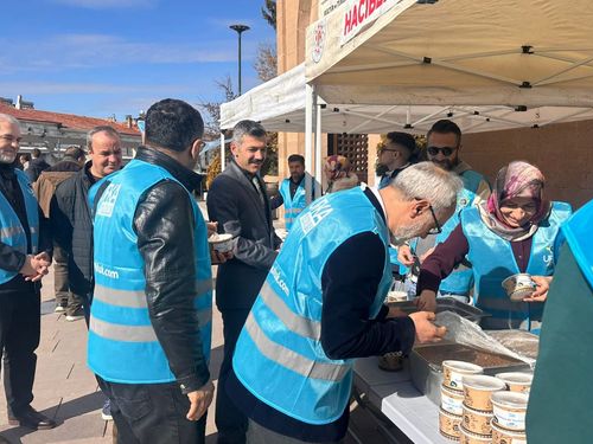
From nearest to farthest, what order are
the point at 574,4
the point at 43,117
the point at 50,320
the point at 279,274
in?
1. the point at 279,274
2. the point at 574,4
3. the point at 50,320
4. the point at 43,117

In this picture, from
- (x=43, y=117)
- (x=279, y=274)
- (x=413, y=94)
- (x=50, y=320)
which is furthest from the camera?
(x=43, y=117)

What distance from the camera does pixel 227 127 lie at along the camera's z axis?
24.0ft

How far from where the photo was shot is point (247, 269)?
10.3 feet

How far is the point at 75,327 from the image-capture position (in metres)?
5.59

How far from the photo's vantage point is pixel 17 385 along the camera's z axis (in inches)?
137

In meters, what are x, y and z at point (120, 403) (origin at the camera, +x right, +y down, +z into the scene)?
(-0.69, 0.71, 2.04)

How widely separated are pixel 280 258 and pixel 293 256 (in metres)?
0.09

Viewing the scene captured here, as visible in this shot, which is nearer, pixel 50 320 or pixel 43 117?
pixel 50 320

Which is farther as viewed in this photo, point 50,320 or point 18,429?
point 50,320

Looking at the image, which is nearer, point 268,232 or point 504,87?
point 268,232

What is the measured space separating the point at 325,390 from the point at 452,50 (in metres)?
3.18

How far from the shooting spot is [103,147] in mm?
3772

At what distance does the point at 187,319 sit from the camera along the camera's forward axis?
191cm

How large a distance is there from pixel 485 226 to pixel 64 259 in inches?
207

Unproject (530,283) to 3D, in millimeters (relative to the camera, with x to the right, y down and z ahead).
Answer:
(953, 251, 2036)

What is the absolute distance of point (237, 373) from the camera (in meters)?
1.88

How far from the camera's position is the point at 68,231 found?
3985mm

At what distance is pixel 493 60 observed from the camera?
14.2 ft

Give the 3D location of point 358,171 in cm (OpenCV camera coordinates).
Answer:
(173, -142, 1413)

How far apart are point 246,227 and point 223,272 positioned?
314 mm

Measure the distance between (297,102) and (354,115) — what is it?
1863 mm

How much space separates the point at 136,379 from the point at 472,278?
78.5 inches
